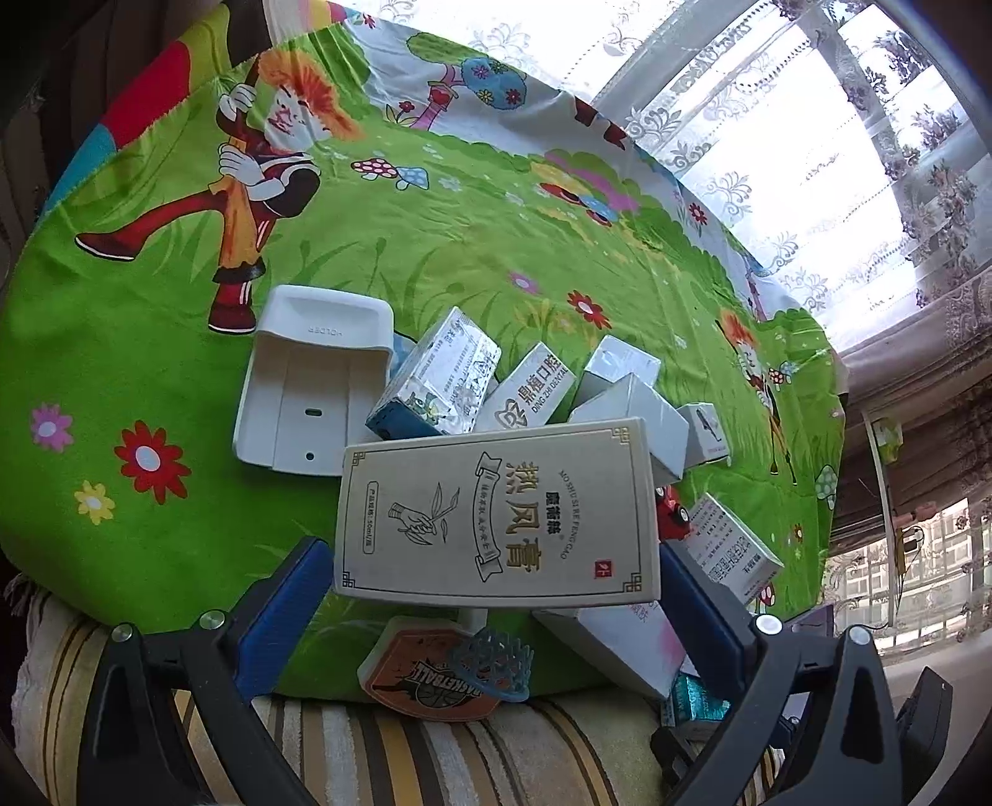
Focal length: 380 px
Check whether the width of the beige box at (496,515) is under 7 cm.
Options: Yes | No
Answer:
Yes
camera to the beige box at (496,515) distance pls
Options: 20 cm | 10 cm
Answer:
10 cm
